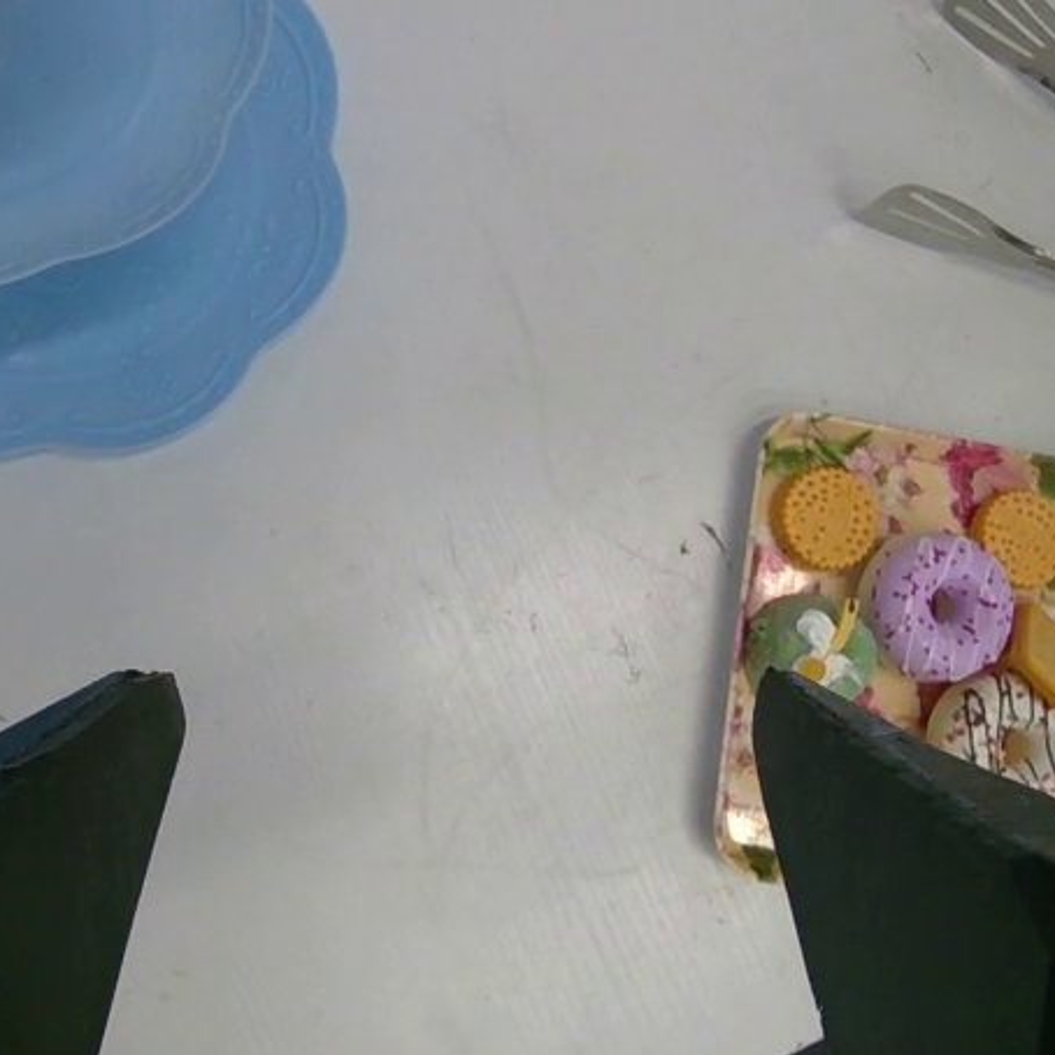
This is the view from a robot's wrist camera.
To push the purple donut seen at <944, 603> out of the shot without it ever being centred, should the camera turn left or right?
left
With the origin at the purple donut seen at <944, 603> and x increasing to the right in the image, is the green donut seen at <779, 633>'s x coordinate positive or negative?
negative
